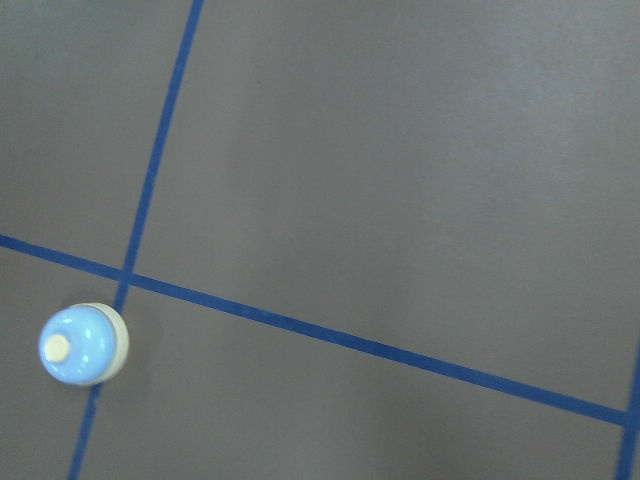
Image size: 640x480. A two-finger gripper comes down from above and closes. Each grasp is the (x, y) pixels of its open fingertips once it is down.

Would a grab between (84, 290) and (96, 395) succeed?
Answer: Yes

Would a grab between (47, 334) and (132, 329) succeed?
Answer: Yes

